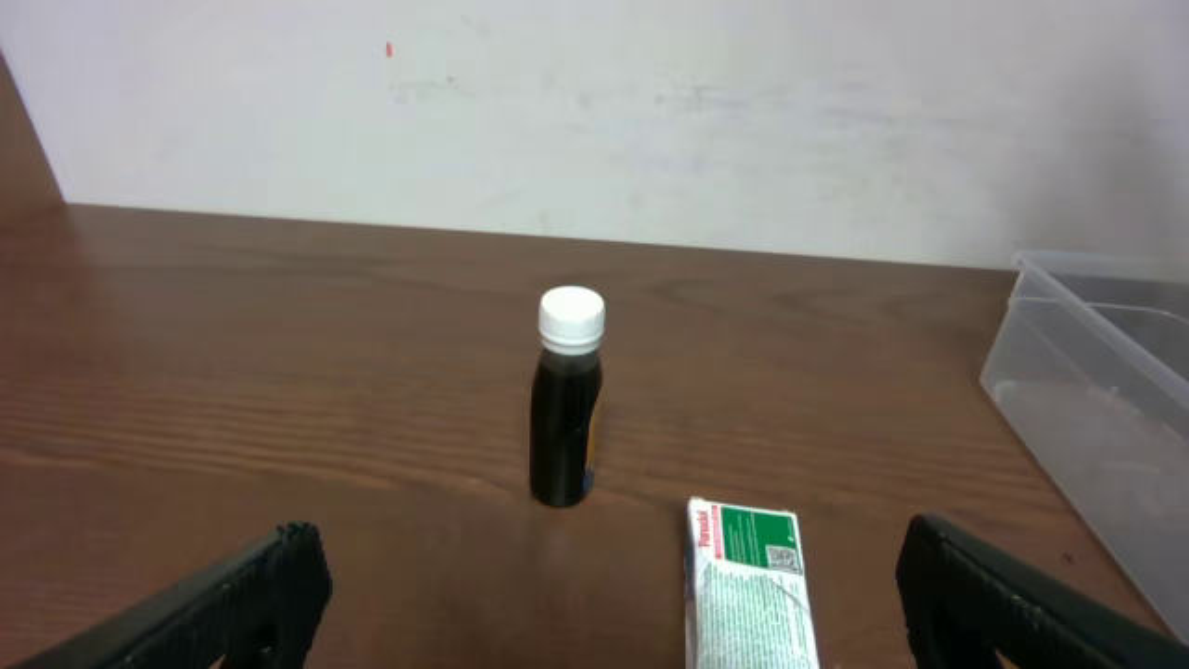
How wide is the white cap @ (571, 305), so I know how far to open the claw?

From the image, the width of the white cap @ (571, 305) is estimated at 2.8 centimetres.

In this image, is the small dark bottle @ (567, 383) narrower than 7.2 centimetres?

Yep

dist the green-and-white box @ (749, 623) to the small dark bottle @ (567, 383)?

Measured in 3D, the distance from the green-and-white box @ (749, 623) to the small dark bottle @ (567, 383) is 12.5 centimetres.

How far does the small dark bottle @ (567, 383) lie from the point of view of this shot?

The camera is separated from the small dark bottle @ (567, 383) by 28.1 centimetres.

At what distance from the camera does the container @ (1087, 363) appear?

The estimated depth of the container @ (1087, 363) from the camera is 33.8 centimetres.

